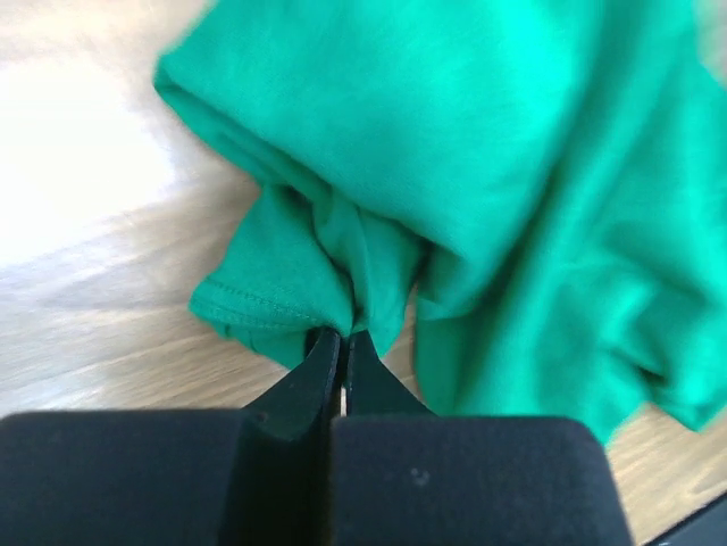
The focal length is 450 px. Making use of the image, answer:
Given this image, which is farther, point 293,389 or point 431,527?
point 293,389

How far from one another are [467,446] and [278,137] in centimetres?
12.0

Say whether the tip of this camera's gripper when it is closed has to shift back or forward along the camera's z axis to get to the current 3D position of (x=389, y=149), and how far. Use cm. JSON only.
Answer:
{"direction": "back", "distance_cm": 2.0}

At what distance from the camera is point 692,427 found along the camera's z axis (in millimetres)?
273

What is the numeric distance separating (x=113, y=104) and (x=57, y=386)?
97 mm

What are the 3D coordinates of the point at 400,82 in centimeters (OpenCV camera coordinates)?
(0.9, -5.4, 12.3)

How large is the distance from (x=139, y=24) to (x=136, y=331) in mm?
104

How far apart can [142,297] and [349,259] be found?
76mm

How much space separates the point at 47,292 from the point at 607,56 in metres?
0.201

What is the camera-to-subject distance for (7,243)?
14.0cm

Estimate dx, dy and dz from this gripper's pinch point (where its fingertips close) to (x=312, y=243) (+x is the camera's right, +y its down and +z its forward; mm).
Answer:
(-12, -30, 1)

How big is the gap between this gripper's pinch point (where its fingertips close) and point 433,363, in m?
0.059

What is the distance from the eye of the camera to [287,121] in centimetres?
13.1

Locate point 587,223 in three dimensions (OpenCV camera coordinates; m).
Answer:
(0.081, -0.020, 0.161)

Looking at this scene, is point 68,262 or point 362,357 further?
point 68,262

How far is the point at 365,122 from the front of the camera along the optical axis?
12.7 cm

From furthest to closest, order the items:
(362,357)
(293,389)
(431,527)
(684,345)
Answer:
(684,345)
(362,357)
(293,389)
(431,527)

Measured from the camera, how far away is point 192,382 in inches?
6.58

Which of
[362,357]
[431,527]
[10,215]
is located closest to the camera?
[431,527]

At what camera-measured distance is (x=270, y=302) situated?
0.138 meters

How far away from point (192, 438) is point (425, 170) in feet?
0.362

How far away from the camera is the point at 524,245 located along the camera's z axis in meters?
0.164

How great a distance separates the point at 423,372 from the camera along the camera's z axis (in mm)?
197

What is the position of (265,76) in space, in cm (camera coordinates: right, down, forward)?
(-3.0, -5.9, 13.0)

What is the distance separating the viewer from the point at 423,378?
0.197 meters

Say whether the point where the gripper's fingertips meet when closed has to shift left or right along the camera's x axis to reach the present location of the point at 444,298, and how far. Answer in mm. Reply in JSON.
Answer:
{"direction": "right", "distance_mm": 35}

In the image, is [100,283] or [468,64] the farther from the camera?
[100,283]
